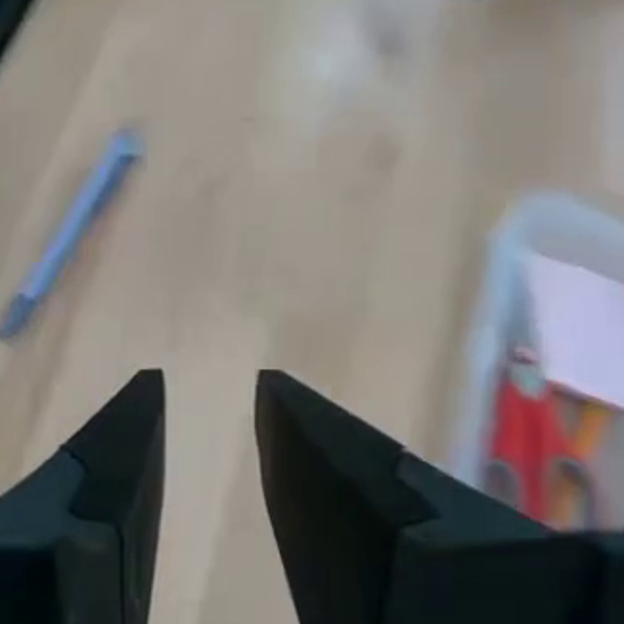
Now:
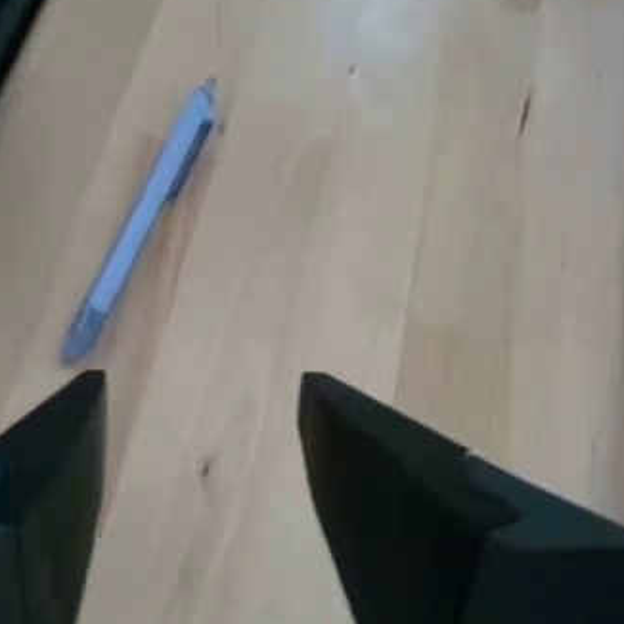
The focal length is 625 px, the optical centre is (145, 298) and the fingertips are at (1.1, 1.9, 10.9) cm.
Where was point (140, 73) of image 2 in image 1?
[76, 117]
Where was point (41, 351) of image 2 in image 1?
out of view
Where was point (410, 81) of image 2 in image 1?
[297, 130]
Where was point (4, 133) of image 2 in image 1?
out of view
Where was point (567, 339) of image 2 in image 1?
[402, 336]
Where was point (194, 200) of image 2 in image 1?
[112, 216]
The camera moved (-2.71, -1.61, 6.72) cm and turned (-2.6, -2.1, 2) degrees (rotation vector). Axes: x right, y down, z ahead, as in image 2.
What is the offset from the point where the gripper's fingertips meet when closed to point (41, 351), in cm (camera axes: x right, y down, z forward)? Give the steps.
Match in image 1: out of view, so can't triangulate
Depth by eye ≈ 23.5 cm
Right of the camera = (x - centre x) × depth / focal length = (41 - 145) × 23.5 / 625 = -3.9 cm
Down from the camera = (y - centre y) × depth / focal length = (351 - 298) × 23.5 / 625 = 2.0 cm
Offset = (right, down, depth) - fingertips = (-3.9, 2.0, 23.5) - (1.1, 1.9, 10.9) = (-5.0, 0.1, 12.6) cm
Between the fingers? no
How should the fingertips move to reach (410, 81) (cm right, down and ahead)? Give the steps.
Match in image 1: (297, 130)
Lens distortion: small
Without the rotation = (297, 130) rotated by (2.6, 2.1, -2) degrees = (317, 92)
Disparity in x = 317 - 410 = -93 px
Pixels from centre = 317 - 145 = 172 px
Depth = (focal length × move right - pixels from centre × move ahead) / disparity = (625 × (-2.71) - 172 × 6.72) / (-93) = (-1693.75 - 1155.84) / (-93) = -2849.59 / (-93) = 30.6 cm
Right of the camera ≈ 13.1 cm
Down from the camera ≈ -10.8 cm
Offset = (right, down, depth) - fingertips = (13.1, -10.8, 30.6) - (1.1, 1.9, 10.9) = (12.0, -12.7, 19.7) cm
Between the fingers? no
